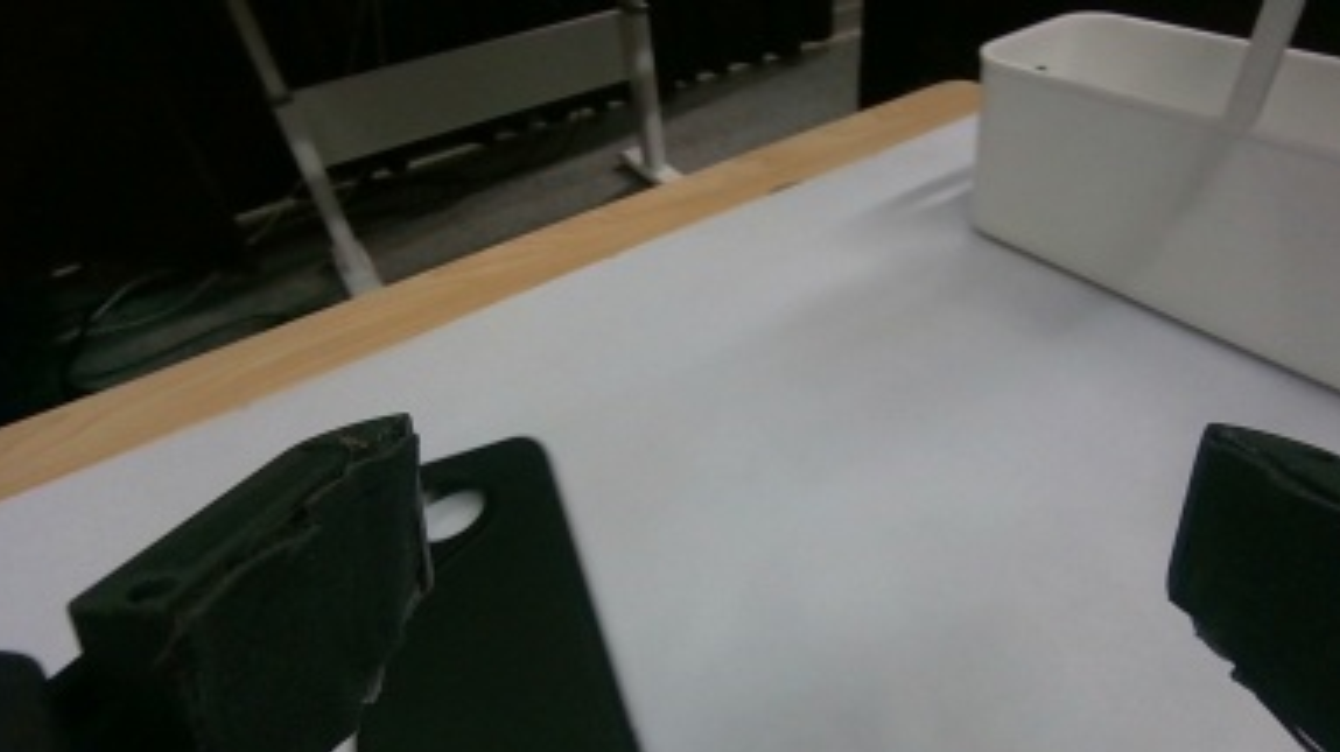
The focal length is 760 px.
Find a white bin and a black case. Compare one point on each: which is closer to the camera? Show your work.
White bin: at (1247, 194), depth ~ 29.8 cm
Black case: at (502, 697), depth ~ 22.5 cm
Depths: 22.5 < 29.8
Closer to the camera: black case
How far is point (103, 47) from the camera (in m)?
1.23
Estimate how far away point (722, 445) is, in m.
0.31
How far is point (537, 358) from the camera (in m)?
0.36
